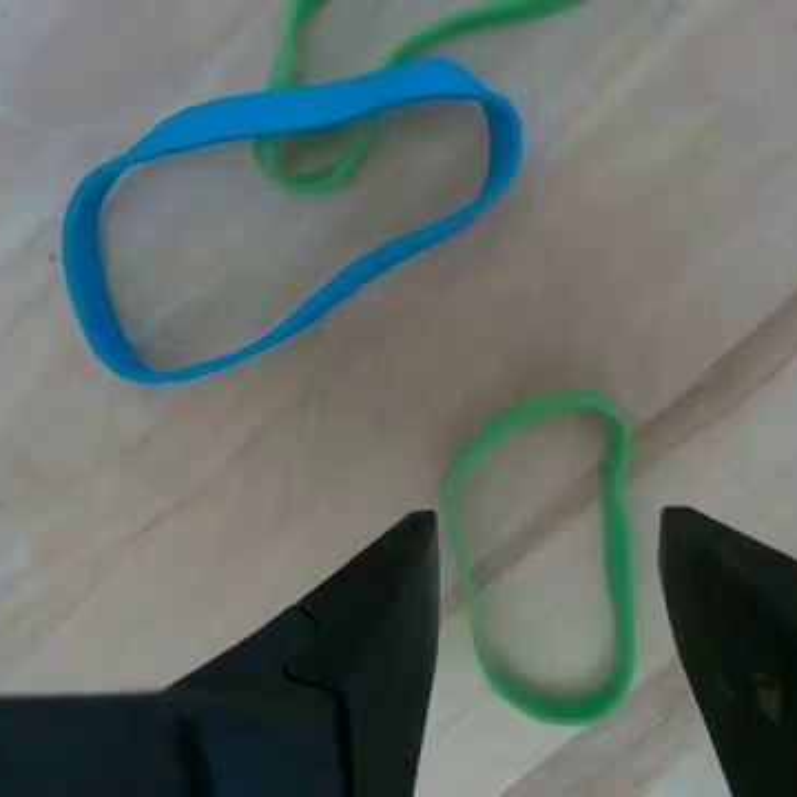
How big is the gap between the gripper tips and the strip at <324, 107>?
Around 7.0 cm to the strip at <324, 107>.

